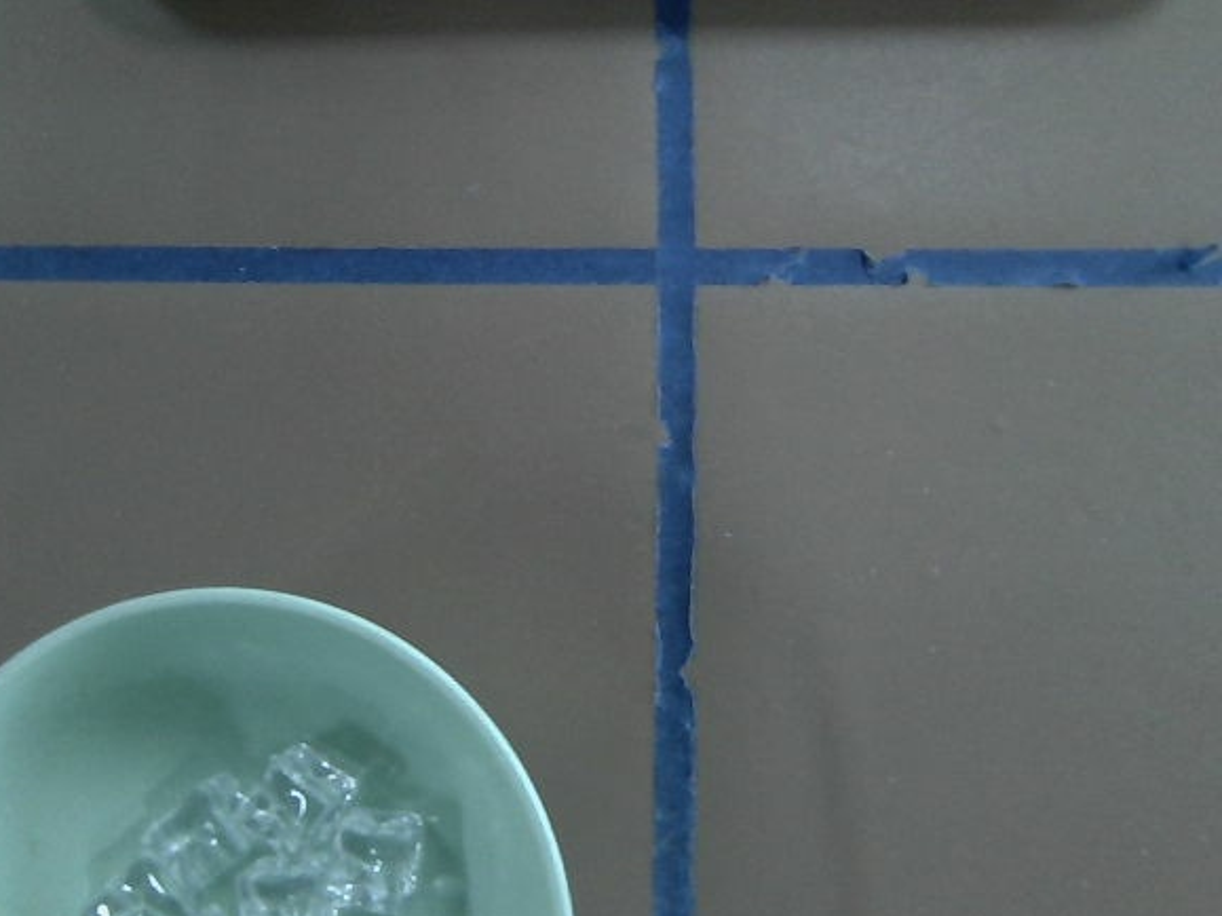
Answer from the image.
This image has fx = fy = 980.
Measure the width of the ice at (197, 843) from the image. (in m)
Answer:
0.022
